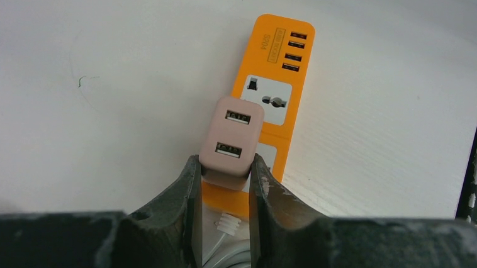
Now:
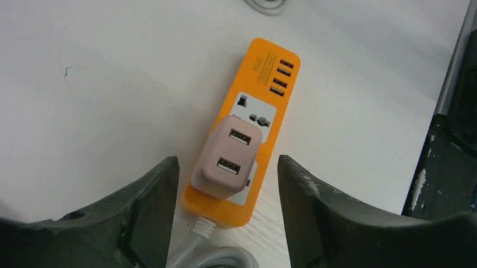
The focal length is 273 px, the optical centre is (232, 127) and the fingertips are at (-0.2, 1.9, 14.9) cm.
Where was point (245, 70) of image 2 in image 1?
[251, 51]
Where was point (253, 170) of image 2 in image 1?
[270, 155]
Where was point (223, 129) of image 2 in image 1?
[217, 111]
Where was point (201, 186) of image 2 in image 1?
[209, 178]
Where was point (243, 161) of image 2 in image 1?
[244, 142]
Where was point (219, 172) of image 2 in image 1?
[219, 158]
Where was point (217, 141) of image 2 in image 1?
[212, 125]
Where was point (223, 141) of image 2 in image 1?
[219, 125]
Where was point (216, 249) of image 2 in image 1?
[234, 244]
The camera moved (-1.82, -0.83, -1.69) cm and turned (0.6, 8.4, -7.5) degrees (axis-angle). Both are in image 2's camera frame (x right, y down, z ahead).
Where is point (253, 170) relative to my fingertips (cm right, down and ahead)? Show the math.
Match in image 1: (270, 155)
Lens distortion: small
Without the rotation = (270, 155) rotated by (-0.6, -8.4, 7.5) degrees = (226, 160)
Parallax in x = 226 - 253 = -27 px
Pixels from centre = 226 - 232 = -6 px
Depth = (focal length × move right - pixels from centre × move ahead) / parallax = (273 × (-1.82) - (-6) × (-1.69)) / (-27) = (-496.86 - 10.14) / (-27) = -507 / (-27) = 18.8 cm
Right of the camera = (x - centre x) × depth / focal length = (253 - 232) × 18.8 / 273 = 1.4 cm
Down from the camera = (y - centre y) × depth / focal length = (170 - 127) × 18.8 / 273 = 3.0 cm
Offset = (right, down, depth) - fingertips = (1.4, 3.0, 18.8) - (-0.2, 1.9, 14.9) = (1.6, 1.1, 3.9) cm
Would the fingertips close on that exact spot? no
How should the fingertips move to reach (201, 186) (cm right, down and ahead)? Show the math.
Match in image 1: (209, 178)
Lens distortion: small
Without the rotation = (209, 178) rotated by (-0.6, -8.4, 7.5) degrees = (161, 176)
Parallax in x = 161 - 201 = -40 px
Pixels from centre = 161 - 232 = -71 px
Depth = (focal length × move right - pixels from centre × move ahead) / parallax = (273 × (-1.82) - (-71) × (-1.69)) / (-40) = (-496.86 - 119.99) / (-40) = -616.85 / (-40) = 15.4 cm
Right of the camera = (x - centre x) × depth / focal length = (201 - 232) × 15.4 / 273 = -1.7 cm
Down from the camera = (y - centre y) × depth / focal length = (186 - 127) × 15.4 / 273 = 3.3 cm
Offset = (right, down, depth) - fingertips = (-1.7, 3.3, 15.4) - (-0.2, 1.9, 14.9) = (-1.5, 1.4, 0.5) cm
Would the fingertips close on that exact spot? maybe
